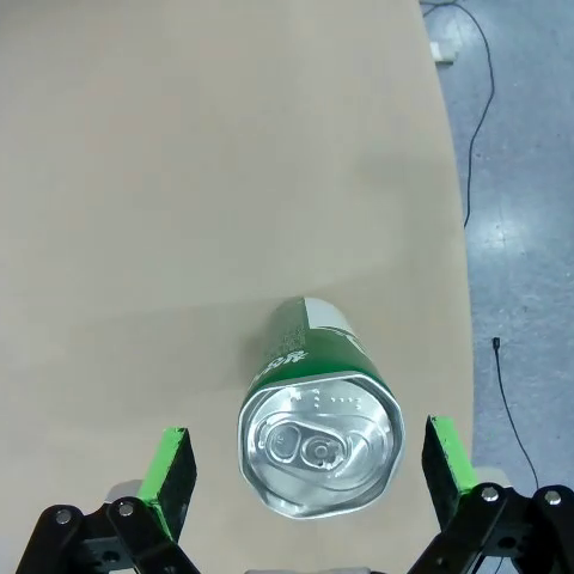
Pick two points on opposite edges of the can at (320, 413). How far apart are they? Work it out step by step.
Actual span ≈ 4.8 cm
Endpoints: (249, 390), (403, 440)
Span in the image = √((403 − 249)² + (440 − 390)²) = 162 px
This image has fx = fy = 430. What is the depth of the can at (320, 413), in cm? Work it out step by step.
Distance from the camera = focal length × actual span / span in the image = 430 × 4.8 / 162 = 12.7 cm
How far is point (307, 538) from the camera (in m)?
0.27
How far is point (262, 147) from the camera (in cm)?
23.5
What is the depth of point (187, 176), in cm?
24.0
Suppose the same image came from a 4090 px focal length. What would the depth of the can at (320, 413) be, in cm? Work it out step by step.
Distance from the camera = focal length × actual span / span in the image = 4090 × 4.8 / 162 = 121.2 cm
